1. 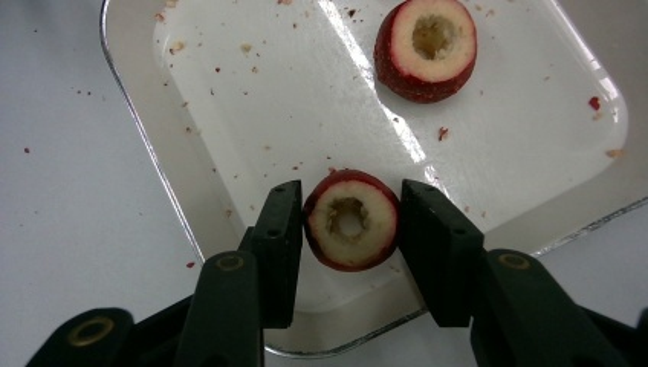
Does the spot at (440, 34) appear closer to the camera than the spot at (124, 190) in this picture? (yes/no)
Yes

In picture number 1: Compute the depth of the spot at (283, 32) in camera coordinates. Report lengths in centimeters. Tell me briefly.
Close to 12.3 cm.

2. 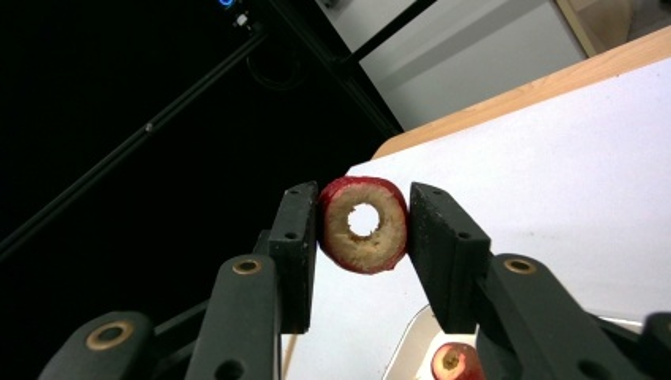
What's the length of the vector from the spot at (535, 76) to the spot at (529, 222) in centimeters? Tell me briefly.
roughly 141.9 cm

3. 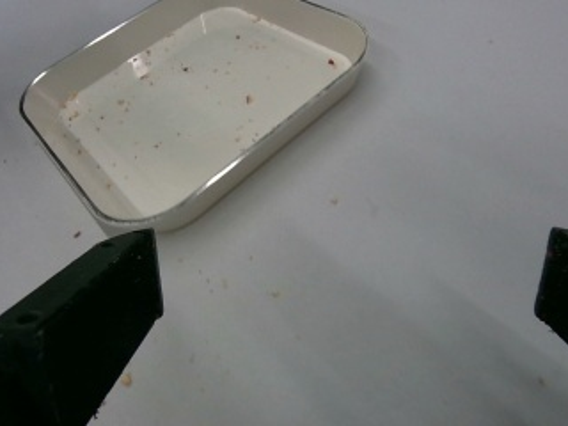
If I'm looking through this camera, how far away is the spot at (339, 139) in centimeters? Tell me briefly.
That's 17.4 cm.

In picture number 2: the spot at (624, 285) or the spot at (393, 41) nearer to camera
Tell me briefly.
Looks like the spot at (624, 285).

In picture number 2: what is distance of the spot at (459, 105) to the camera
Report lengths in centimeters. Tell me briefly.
Close to 164.1 cm.

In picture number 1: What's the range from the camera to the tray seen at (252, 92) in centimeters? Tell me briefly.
Roughly 12.3 cm from the viewpoint.

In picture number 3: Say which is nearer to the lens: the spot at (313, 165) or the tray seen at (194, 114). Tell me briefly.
The spot at (313, 165) is closer.

